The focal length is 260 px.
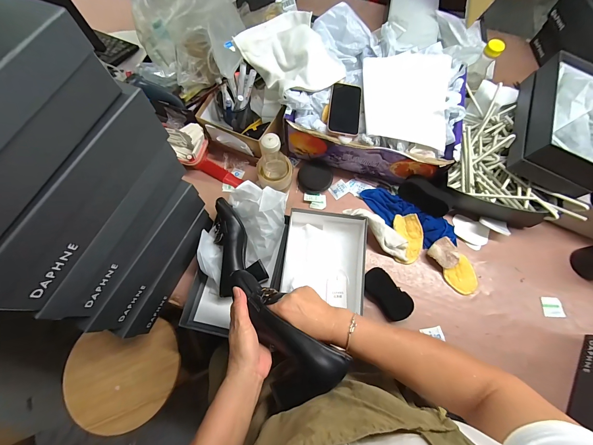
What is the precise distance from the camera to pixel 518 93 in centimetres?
66.1

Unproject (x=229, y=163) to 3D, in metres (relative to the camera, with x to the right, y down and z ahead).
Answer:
(-0.187, -0.164, 0.725)

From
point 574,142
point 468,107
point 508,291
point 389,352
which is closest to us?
point 389,352

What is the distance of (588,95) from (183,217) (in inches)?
32.65

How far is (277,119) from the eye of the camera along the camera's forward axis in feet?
2.13

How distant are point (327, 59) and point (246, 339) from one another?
2.028ft

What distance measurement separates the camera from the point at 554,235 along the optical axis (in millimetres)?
662

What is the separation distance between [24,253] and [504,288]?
2.880ft

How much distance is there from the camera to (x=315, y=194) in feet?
2.29

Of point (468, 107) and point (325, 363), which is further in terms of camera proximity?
point (468, 107)

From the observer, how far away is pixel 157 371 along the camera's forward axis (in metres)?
0.65

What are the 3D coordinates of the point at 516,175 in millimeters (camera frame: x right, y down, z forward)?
(514, -109, 608)

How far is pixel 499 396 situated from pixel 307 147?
1.909 ft

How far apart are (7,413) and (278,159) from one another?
5.197ft

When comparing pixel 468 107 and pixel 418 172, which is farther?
pixel 468 107

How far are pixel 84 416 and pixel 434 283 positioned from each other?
89.0 cm

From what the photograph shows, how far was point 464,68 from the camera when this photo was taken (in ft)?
2.04

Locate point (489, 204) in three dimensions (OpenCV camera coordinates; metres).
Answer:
(0.451, -0.043, 0.608)

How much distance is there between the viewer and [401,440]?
23.0 centimetres

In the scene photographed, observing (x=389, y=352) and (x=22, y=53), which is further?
(x=389, y=352)

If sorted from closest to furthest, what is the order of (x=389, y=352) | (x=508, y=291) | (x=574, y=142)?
(x=389, y=352) < (x=574, y=142) < (x=508, y=291)

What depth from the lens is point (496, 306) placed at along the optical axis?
2.031 ft

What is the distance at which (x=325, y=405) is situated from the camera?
0.995ft
